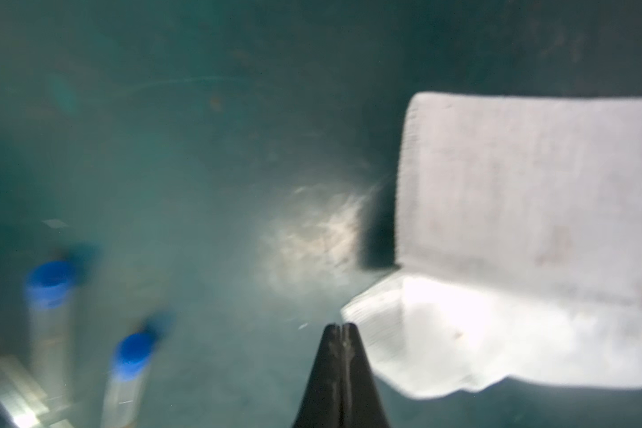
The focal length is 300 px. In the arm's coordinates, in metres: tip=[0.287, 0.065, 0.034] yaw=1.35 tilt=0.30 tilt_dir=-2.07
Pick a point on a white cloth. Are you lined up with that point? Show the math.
White cloth: at (574, 217)
Spot straight below the gripper: (363, 301)
Offset right in the picture ≈ 0.054 m
Offset up in the picture ≈ 0.044 m
Picture right, in the arm's axes = (cos(yaw), sin(yaw)) = (cos(1.35), sin(1.35)) = (0.219, 0.976)
Picture up, in the arm's axes = (-sin(yaw), cos(yaw)) = (-0.976, 0.219)
Move = offset right × picture right + offset up × picture up = 0.054 × (0.219, 0.976) + 0.044 × (-0.976, 0.219) = (-0.031, 0.062) m
New position = tip + move = (0.287, 0.065) + (-0.031, 0.062) = (0.256, 0.127) m
Length of the move = √((-0.031)² + 0.062²) = 0.069 m
Lined up (within 0.02 m)? 0.069 ≥ 0.02, so no
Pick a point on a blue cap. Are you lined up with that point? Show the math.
Blue cap: at (51, 278)
Spot straight below the gripper: (363, 301)
Offset right in the picture ≈ -0.159 m
Offset up in the picture ≈ -0.022 m, ignoring height (the point only appears above the landing spot because of the viewpoint)
Picture right, in the arm's axes = (cos(yaw), sin(yaw)) = (cos(1.35), sin(1.35)) = (0.219, 0.976)
Picture up, in the arm's axes = (-sin(yaw), cos(yaw)) = (-0.976, 0.219)
Move = offset right × picture right + offset up × picture up = -0.159 × (0.219, 0.976) + (-0.022) × (-0.976, 0.219) = (-0.013, -0.160) m
New position = tip + move = (0.287, 0.065) + (-0.013, -0.160) = (0.274, -0.095) m
Length of the move = √((-0.013)² + (-0.160)²) = 0.161 m
Lined up (within 0.02 m)? 0.161 ≥ 0.02, so no
